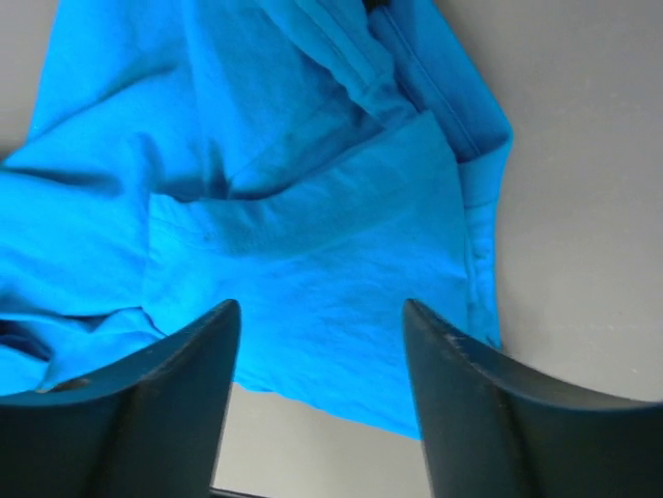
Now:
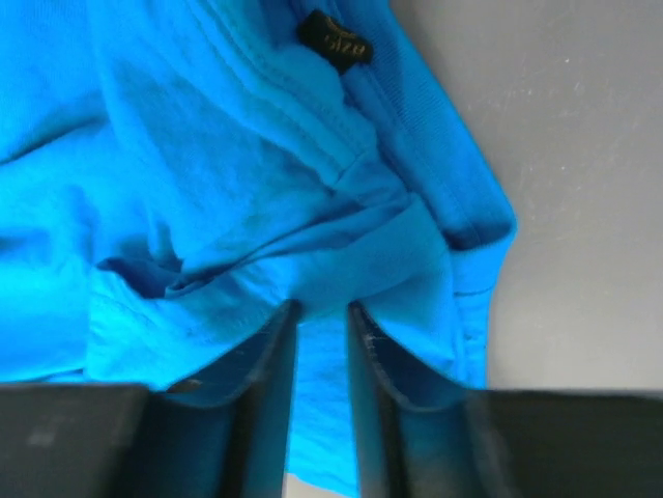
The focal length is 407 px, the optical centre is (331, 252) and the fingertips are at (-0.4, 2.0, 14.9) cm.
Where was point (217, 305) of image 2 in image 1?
[256, 222]
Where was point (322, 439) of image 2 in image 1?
[347, 361]
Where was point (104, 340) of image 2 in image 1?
[157, 265]
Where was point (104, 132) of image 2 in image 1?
[174, 74]
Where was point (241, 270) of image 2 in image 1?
[278, 196]
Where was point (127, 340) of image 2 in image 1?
[175, 262]
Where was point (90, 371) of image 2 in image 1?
[145, 298]
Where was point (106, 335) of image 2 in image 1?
[159, 260]
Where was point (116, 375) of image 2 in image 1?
[165, 297]
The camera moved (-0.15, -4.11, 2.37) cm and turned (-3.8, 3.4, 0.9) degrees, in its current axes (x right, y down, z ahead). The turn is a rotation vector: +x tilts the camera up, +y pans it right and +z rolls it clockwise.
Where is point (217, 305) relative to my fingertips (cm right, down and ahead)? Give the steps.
Match in image 1: (256, 222)
Lens distortion: small
Without the rotation = (256, 222) rotated by (3.8, -3.4, -0.9) degrees = (229, 196)
Disparity in y = 196 - 305 = -109 px
Pixels from centre = 196 - 252 = -56 px
Depth = (focal length * move down - pixels from centre * move ahead) / disparity = (407 * (-4.11) - (-56) * 2.37) / (-109) = (-1672.77 - (-132.72)) / (-109) = -1540.05 / (-109) = 14.1 cm
Right of the camera = (x - centre x) * depth / focal length = (217 - 331) * 14.1 / 407 = -3.9 cm
Down from the camera = (y - centre y) * depth / focal length = (305 - 252) * 14.1 / 407 = 1.8 cm
From the fingertips = (right, down, depth) - fingertips = (-3.9, 1.8, 14.1) - (-0.4, 2.0, 14.9) = (-3.5, -0.2, -0.8) cm
Between the fingers? maybe
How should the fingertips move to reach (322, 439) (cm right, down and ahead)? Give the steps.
Match in image 1: (347, 361)
Lens distortion: small
Without the rotation = (347, 361) rotated by (3.8, -3.4, -0.9) degrees = (324, 332)
Disparity in y = 332 - 439 = -107 px
Pixels from centre = 332 - 252 = 80 px
Depth = (focal length * move down - pixels from centre * move ahead) / disparity = (407 * (-4.11) - 80 * 2.37) / (-107) = (-1672.77 - 189.6) / (-107) = -1862.37 / (-107) = 17.4 cm
Right of the camera = (x - centre x) * depth / focal length = (322 - 331) * 17.4 / 407 = -0.4 cm
Down from the camera = (y - centre y) * depth / focal length = (439 - 252) * 17.4 / 407 = 8.0 cm
From the fingertips = (right, down, depth) - fingertips = (-0.4, 8.0, 17.4) - (-0.4, 2.0, 14.9) = (0.0, 6.0, 2.5) cm
Between the fingers? no
